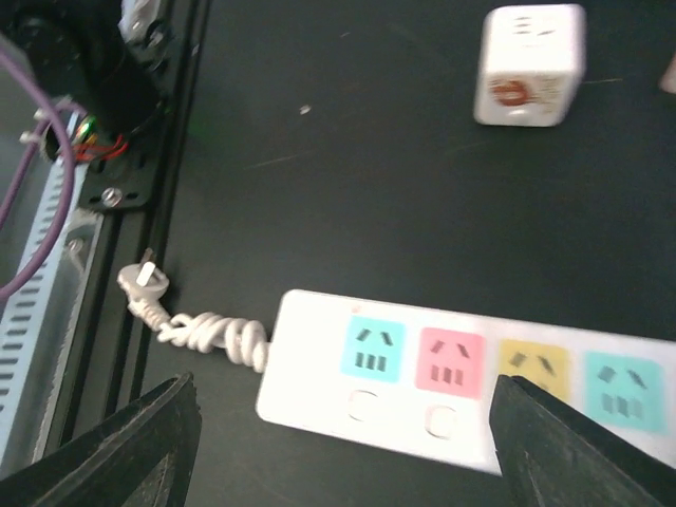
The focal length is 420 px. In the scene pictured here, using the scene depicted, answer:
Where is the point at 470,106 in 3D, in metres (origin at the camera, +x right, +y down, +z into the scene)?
(0.106, -0.115, 0.318)

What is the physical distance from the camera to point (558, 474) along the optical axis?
69 millimetres

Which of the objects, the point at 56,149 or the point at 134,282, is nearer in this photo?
the point at 134,282

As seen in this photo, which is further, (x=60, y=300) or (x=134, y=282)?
(x=60, y=300)

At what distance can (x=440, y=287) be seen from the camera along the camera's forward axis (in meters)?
0.27

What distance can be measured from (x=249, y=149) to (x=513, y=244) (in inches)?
8.60

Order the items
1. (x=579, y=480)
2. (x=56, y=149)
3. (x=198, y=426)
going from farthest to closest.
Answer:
(x=56, y=149), (x=198, y=426), (x=579, y=480)

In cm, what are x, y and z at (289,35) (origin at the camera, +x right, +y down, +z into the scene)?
(-4.2, -20.8, 38.9)

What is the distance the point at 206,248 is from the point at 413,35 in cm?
25.4

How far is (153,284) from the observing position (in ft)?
0.97

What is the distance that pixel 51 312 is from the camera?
321 mm

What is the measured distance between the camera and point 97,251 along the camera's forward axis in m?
0.33

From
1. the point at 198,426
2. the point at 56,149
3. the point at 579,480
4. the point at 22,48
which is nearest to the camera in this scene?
the point at 579,480

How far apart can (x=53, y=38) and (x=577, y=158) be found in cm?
35.5

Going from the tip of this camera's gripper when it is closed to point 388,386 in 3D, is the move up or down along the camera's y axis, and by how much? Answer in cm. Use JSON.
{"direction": "down", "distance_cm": 3.8}

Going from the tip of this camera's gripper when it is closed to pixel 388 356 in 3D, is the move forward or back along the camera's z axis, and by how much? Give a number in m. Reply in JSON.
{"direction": "forward", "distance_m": 0.134}

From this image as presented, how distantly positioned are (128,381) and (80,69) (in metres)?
0.22

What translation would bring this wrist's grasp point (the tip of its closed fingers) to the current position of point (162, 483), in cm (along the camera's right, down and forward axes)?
(-3.6, 1.1, -1.5)

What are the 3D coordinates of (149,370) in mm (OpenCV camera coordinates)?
(-130, 81, 289)

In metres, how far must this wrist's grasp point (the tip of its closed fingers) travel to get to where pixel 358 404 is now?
0.14

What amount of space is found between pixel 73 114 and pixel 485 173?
1.296 ft

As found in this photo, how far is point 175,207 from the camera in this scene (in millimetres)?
338

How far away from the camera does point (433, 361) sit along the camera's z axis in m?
0.22

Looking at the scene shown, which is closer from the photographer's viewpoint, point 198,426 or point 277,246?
point 198,426

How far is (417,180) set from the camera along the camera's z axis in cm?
30.3

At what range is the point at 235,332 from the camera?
0.826 ft

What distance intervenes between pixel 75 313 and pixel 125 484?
0.985 ft
